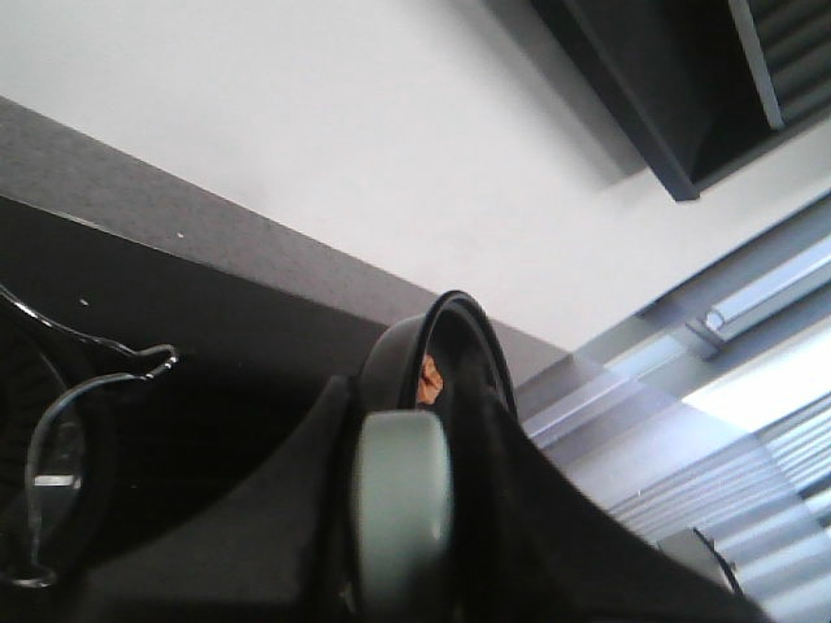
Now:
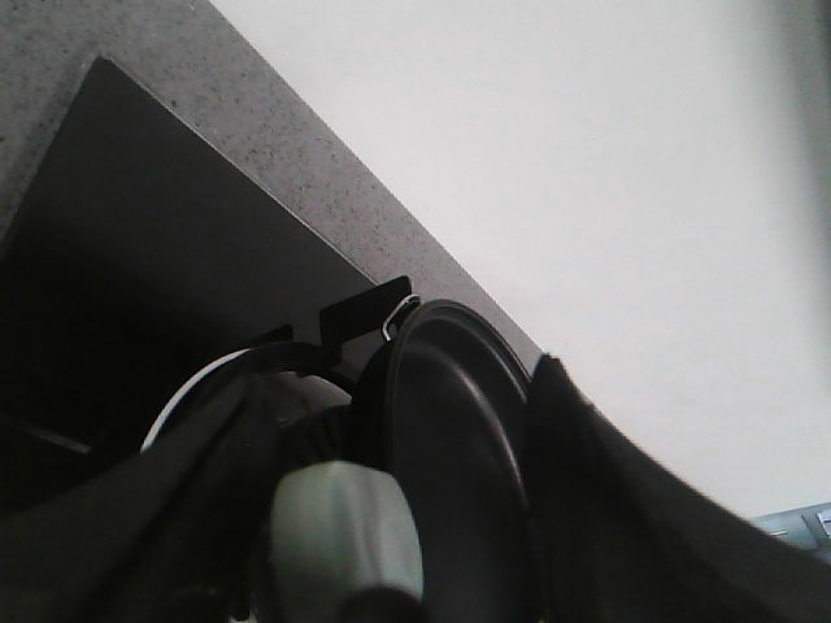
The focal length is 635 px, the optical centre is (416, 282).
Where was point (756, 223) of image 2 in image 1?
[411, 44]
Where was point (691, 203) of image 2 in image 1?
[337, 39]
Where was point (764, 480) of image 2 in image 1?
[585, 297]
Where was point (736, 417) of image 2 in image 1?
[521, 244]
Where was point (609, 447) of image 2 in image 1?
on the gripper
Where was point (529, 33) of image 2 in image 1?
out of view
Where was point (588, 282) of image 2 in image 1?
[298, 150]
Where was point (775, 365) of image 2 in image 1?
[522, 182]
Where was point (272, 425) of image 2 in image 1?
on the gripper
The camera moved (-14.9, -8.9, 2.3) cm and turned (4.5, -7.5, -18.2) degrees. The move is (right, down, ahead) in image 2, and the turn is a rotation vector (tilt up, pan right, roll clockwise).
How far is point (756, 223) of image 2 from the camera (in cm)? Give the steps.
Same point in image 1: (411, 44)
Lens distortion: small
Without the rotation = (411, 44) rotated by (-4.5, 7.5, 18.2) degrees = (559, 119)
Shift in x = 559 − 756 = -197 px
Pixels from centre = 559 − 416 = 143 px
Depth = (focal length × move right − pixels from centre × move ahead) ÷ shift = (635 × (-14.9) − 143 × 2.3) ÷ (-197) = (-9461.5 − 328.9) ÷ (-197) = -9790.4 ÷ (-197) = 49.7 cm
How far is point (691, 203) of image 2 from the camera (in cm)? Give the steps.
Same point in image 1: (337, 39)
Lens distortion: small
Without the rotation = (337, 39) rotated by (-4.5, 7.5, 18.2) degrees = (490, 95)
Shift in x = 490 − 691 = -201 px
Pixels from centre = 490 − 416 = 74 px
Depth = (focal length × move right − pixels from centre × move ahead) ÷ shift = (635 × (-14.9) − 74 × 2.3) ÷ (-201) = (-9461.5 − 170.2) ÷ (-201) = -9631.7 ÷ (-201) = 47.9 cm
